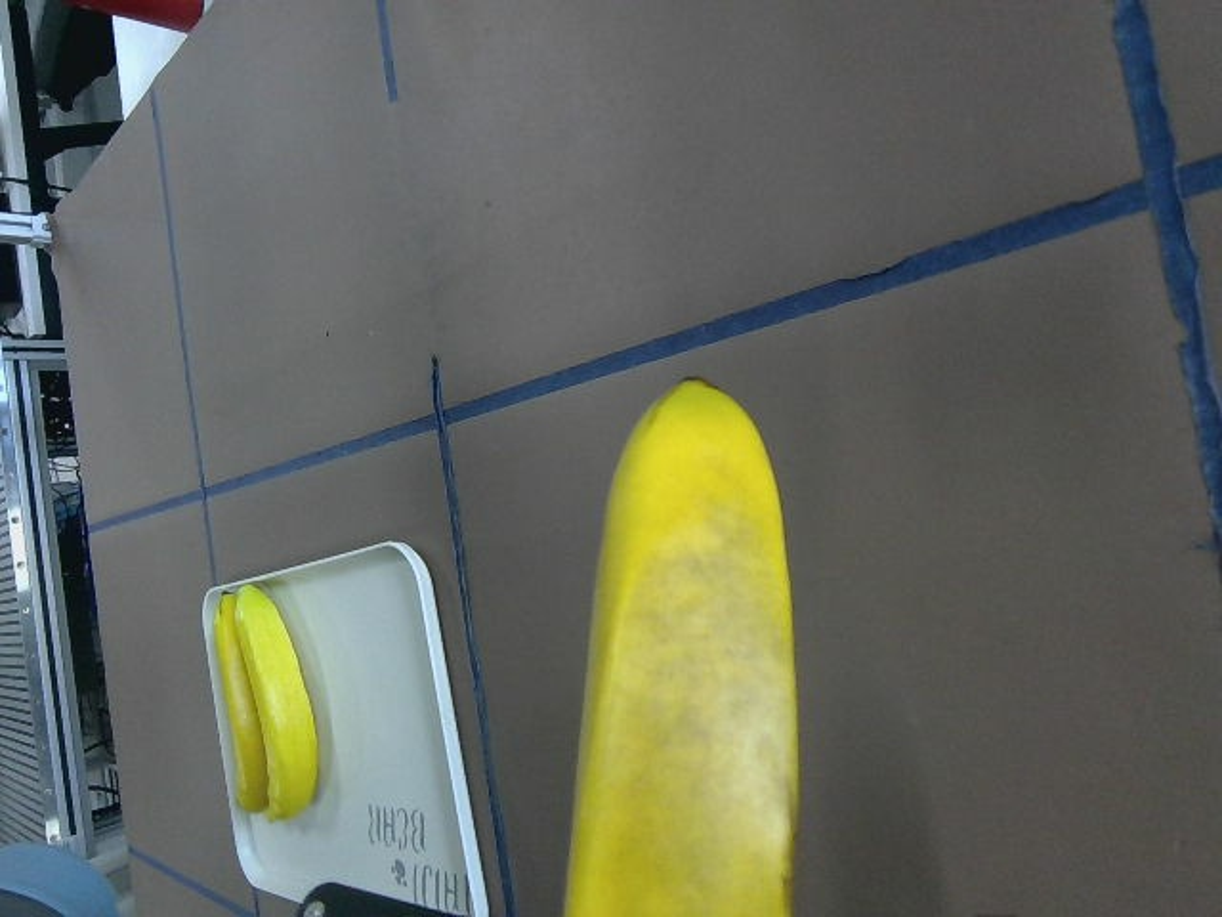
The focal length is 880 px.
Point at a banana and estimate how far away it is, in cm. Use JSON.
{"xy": [684, 812], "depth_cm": 13.4}
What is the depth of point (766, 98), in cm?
37.0
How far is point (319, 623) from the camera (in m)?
0.682
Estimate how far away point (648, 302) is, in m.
0.425
